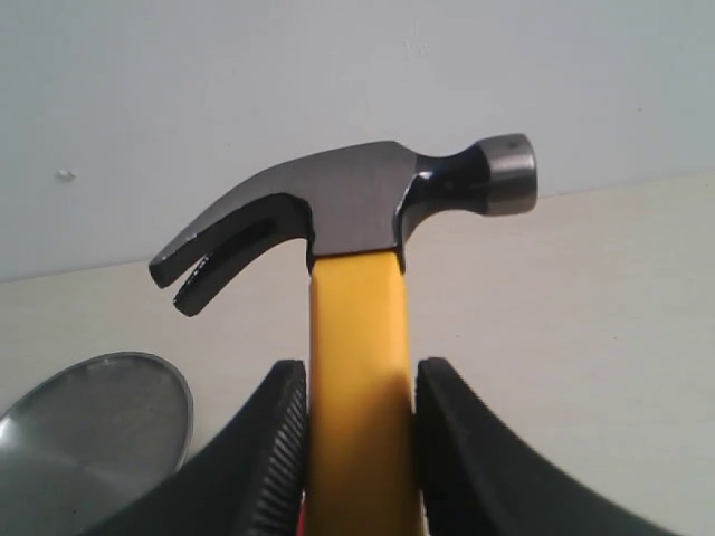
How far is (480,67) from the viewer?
0.497 meters

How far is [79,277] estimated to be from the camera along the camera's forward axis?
697mm

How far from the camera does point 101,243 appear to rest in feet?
2.229

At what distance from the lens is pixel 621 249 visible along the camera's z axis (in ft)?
1.641

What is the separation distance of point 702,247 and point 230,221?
47.5 cm

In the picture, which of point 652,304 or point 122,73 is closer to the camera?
point 652,304

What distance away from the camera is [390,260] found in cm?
11.3

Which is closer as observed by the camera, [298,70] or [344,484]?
[344,484]

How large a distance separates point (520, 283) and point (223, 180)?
32.7cm

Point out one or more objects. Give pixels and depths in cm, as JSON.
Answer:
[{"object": "hammer", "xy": [355, 207], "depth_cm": 12.1}]

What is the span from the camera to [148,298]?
62.6 cm

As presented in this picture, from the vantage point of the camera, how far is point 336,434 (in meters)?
0.098

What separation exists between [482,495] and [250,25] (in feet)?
1.593

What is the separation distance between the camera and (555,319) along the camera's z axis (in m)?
0.461

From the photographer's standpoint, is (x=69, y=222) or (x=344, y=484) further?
(x=69, y=222)

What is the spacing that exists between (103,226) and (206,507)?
660mm

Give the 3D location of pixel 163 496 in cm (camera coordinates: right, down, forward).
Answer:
(-2.4, 3.1, 6.9)

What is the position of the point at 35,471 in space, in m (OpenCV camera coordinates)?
(-0.275, 0.192, 0.475)
